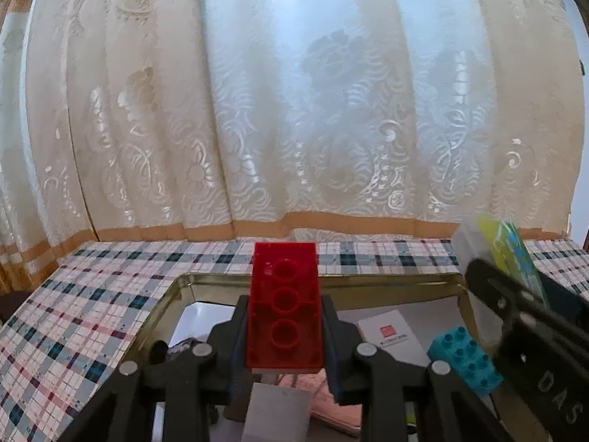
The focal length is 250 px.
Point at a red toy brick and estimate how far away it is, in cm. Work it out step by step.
Position in the image: (283, 339)
Edge pixels: (248, 307), (320, 307)
Apparent span = 320 - 248 = 72 px
Physical span ≈ 3.1 cm
Depth = focal length × physical span / apparent span = 250 × 3.1 / 72 = 10.8 cm
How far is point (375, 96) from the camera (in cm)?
26.0
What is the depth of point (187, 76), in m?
0.260
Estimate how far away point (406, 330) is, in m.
0.176
